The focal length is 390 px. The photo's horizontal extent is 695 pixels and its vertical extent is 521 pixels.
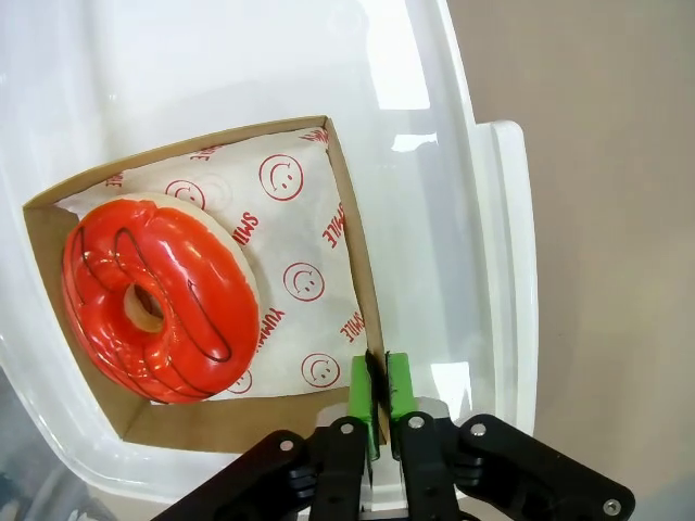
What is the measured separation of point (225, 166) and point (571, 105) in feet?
0.515

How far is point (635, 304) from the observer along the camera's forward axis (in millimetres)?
186

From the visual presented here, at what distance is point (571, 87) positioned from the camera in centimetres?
14.5

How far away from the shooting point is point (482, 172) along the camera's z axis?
15.2 centimetres

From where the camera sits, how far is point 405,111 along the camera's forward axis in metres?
0.148

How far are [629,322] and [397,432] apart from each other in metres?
0.182

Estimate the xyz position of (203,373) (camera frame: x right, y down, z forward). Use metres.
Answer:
(-0.057, 0.044, 0.154)

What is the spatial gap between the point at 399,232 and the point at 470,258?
36 mm

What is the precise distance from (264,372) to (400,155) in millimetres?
121

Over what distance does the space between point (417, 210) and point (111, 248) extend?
0.415 ft

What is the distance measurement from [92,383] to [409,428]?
15.7cm

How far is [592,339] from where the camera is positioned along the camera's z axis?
0.191 meters

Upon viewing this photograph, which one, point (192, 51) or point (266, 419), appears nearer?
point (192, 51)

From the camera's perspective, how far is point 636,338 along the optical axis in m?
0.195

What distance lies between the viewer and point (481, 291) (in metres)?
0.178

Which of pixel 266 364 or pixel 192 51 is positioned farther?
pixel 266 364

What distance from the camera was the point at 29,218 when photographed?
0.462 feet

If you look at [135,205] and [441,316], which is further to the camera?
[441,316]

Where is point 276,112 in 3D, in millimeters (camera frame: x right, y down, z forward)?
(-26, -62, 147)

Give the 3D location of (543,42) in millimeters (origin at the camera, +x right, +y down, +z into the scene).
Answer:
(90, -100, 138)

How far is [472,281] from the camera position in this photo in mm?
177
